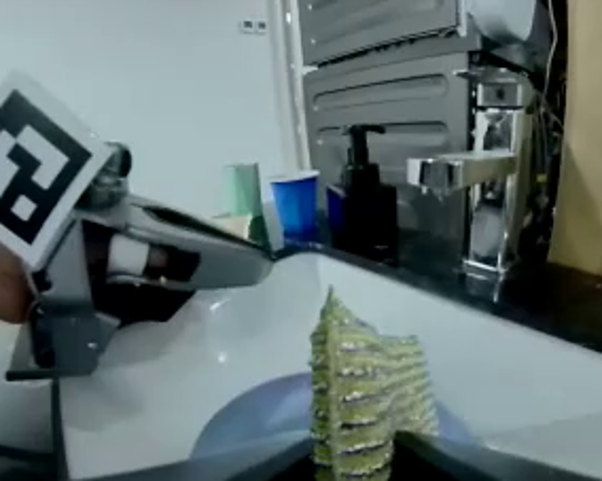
The depth at the scrubber at (359, 376) is 3.2 in.
Relative to the camera, the spot at pixel (507, 462) sits at a depth of 2.2 in.
The range from the camera to the spot at pixel (83, 333) is 6.9 in.
The camera sees the spot at pixel (285, 123) at a depth of 97.5 in.
The depth at the spot at pixel (458, 94) is 20.8 in.
